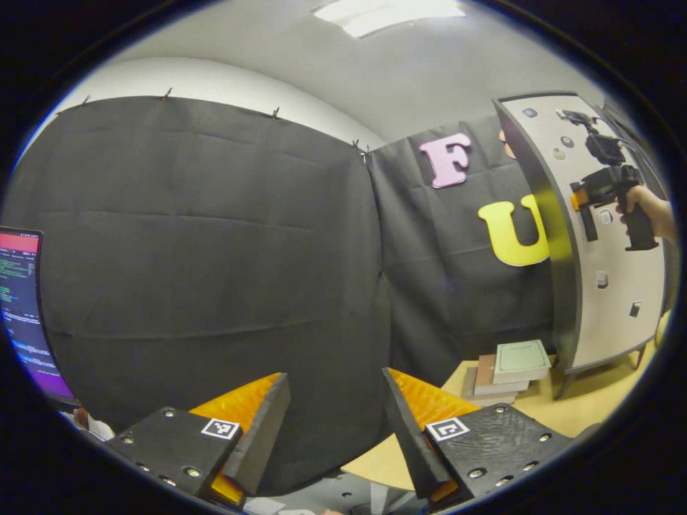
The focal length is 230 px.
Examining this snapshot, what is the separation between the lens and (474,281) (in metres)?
0.849

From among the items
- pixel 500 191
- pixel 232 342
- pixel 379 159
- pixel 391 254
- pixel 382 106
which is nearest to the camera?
pixel 232 342

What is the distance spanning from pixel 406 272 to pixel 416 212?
1.136 ft

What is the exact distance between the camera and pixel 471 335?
2.693 ft

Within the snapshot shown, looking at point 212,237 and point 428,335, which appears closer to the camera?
point 212,237

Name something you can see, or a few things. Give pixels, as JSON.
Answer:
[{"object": "bench", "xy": [565, 415]}]

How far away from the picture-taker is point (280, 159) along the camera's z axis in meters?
0.913

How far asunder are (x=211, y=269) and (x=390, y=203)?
3.122 ft

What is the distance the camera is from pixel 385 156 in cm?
129.3

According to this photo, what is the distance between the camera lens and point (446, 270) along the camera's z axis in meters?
0.940

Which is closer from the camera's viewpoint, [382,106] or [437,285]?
[437,285]

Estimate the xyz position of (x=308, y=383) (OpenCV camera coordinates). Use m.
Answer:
(-0.124, 0.516, 0.701)

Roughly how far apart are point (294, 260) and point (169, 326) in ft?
1.647

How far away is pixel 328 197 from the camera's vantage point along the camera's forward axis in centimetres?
105.9

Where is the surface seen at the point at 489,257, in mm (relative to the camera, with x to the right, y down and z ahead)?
(607, -3, 816)

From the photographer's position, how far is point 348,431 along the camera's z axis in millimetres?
737

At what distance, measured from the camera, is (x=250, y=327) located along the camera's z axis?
2.082 ft

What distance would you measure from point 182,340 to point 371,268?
857mm
